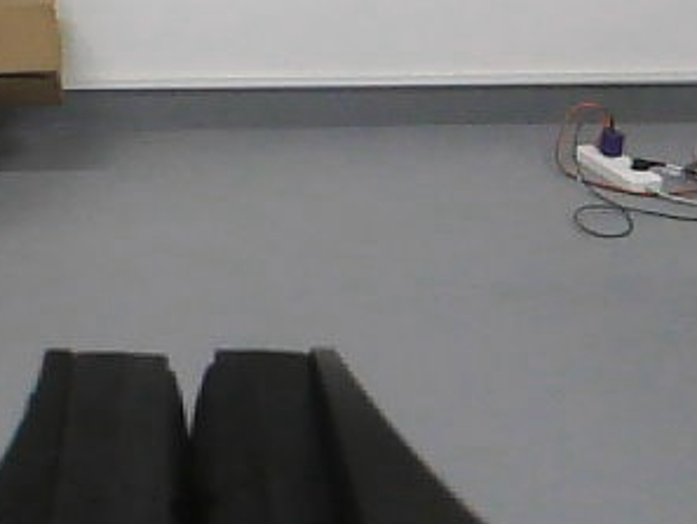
How far off is the power strip near [623, 165] from whoever took this picture?
258 cm
How far off is point [519, 48] from whoever took this picture?
275 cm
How far off is point [402, 3] from whoever took this picture?
265 cm
How far off is point [524, 193] from whoever took this picture?
249 cm
How far off is point [198, 29] from whoever took this picture?
260 cm
How far off is point [282, 200] from whoever took this picture?
238 cm
